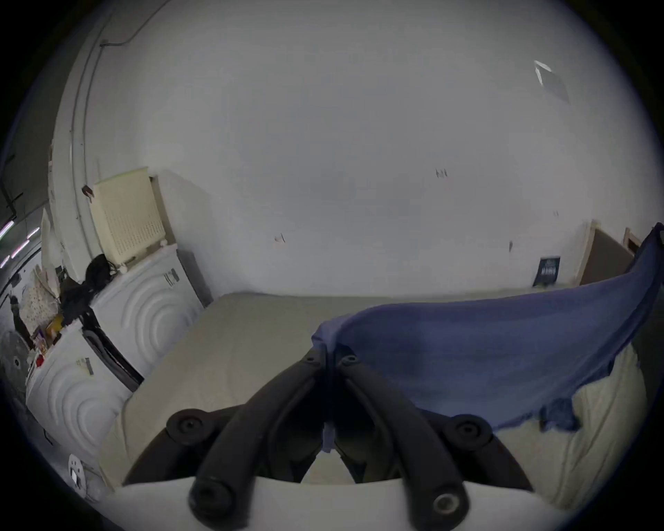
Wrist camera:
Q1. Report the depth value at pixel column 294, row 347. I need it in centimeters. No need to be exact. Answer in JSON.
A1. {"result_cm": 60}

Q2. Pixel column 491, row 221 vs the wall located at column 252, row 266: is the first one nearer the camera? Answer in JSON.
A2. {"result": true}

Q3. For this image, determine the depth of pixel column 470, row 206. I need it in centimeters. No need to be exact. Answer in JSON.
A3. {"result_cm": 56}

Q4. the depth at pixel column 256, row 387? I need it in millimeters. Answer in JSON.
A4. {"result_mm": 459}

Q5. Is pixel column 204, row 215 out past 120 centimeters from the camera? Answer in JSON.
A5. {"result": false}

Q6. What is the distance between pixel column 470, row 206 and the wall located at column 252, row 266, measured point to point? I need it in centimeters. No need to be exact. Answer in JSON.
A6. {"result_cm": 96}

